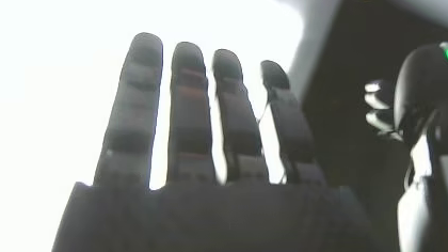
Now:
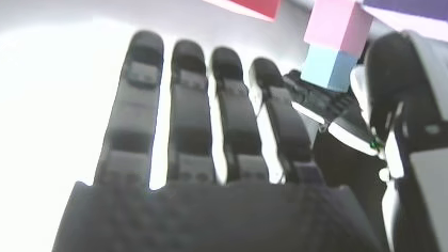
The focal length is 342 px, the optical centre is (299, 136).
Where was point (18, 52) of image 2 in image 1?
out of view
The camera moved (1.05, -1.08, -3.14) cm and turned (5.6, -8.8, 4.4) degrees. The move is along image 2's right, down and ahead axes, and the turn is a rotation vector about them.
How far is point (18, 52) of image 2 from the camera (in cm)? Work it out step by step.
In image 1: out of view, so can't triangulate
Depth ~ 33.4 cm
